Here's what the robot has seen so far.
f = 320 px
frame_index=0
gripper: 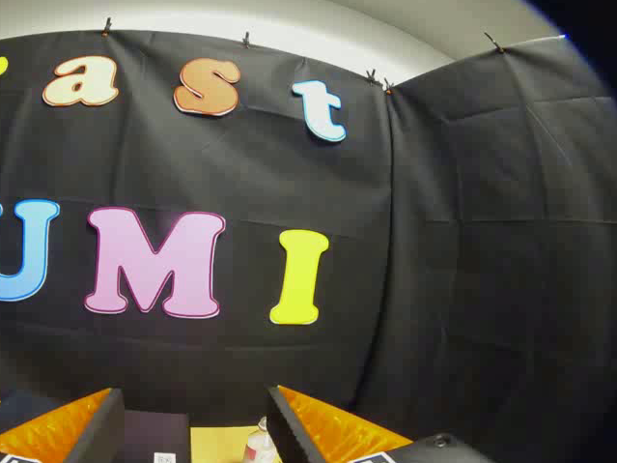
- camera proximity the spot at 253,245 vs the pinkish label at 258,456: the pinkish label at 258,456
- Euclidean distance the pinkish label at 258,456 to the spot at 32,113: 114.6cm
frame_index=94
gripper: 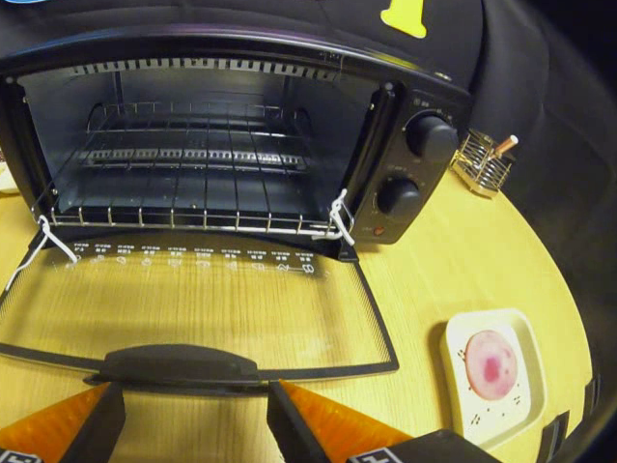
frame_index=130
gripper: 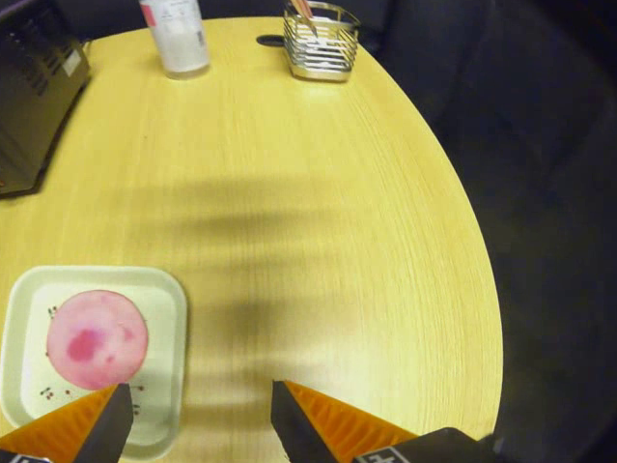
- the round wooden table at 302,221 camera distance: 24.1cm
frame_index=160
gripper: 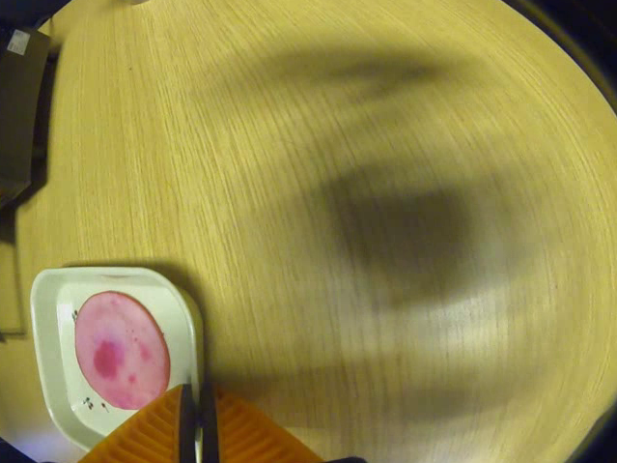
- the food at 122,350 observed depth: 14.0cm
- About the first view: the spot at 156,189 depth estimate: 76.2cm
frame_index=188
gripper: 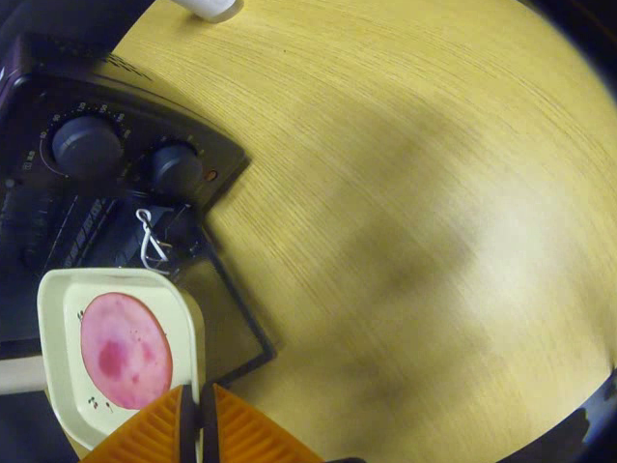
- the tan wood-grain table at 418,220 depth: 21.1cm
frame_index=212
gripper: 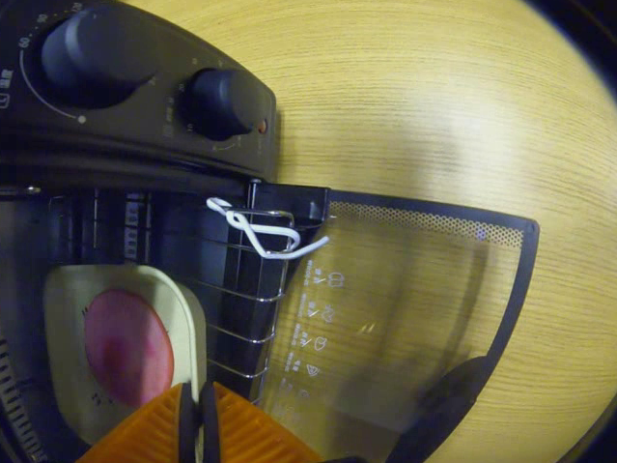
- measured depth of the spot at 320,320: 21.1cm
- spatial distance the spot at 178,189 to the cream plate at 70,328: 14.4cm
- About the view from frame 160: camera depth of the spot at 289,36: 14.5cm
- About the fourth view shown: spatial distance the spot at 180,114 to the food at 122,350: 16.0cm
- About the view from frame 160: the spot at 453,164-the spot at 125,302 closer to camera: the spot at 453,164
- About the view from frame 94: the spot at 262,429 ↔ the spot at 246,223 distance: 16.5cm
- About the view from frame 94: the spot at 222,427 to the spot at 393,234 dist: 23.9cm
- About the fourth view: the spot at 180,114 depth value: 16.1cm
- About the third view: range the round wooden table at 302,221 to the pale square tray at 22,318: 24.8cm
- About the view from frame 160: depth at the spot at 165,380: 13.3cm
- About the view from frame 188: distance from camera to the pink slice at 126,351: 14.4cm
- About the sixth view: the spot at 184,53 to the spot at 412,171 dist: 14.6cm
